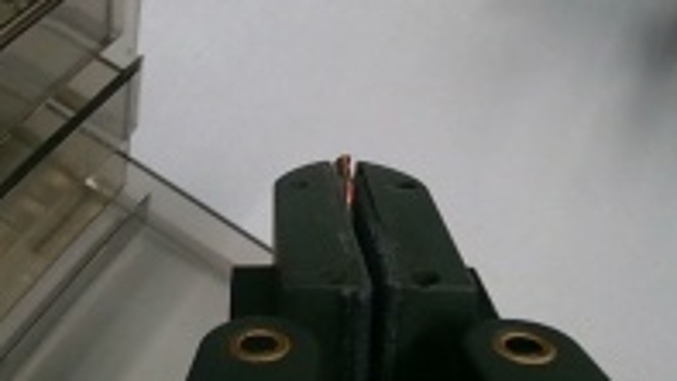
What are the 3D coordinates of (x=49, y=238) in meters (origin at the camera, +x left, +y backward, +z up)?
(0.091, -0.228, -0.015)

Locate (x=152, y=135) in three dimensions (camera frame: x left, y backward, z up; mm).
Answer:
(68, -267, 20)

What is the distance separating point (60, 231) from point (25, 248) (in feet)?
0.04

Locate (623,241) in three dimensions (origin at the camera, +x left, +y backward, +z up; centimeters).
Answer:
(-11.0, -30.0, -2.0)

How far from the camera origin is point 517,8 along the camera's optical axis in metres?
0.37

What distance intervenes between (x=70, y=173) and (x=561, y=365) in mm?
162

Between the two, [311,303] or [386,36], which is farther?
[386,36]

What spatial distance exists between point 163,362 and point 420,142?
137 millimetres

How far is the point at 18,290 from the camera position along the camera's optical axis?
219 millimetres

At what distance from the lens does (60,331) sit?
0.22 meters

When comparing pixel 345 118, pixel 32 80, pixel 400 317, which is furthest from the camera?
pixel 345 118

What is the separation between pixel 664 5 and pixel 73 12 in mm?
341

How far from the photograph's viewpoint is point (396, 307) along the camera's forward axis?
3.11 inches

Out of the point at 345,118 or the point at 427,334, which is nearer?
the point at 427,334

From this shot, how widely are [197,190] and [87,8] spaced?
10.3cm

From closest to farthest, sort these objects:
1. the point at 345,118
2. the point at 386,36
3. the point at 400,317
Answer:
1. the point at 400,317
2. the point at 345,118
3. the point at 386,36

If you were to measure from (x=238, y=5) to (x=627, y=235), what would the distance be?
18.4 cm

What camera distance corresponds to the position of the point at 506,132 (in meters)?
0.32

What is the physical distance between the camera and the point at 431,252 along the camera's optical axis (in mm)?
87

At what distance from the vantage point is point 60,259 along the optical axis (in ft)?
0.75

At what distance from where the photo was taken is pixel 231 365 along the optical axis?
0.222 feet

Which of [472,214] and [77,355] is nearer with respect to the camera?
[77,355]

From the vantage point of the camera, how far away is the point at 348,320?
0.263 feet
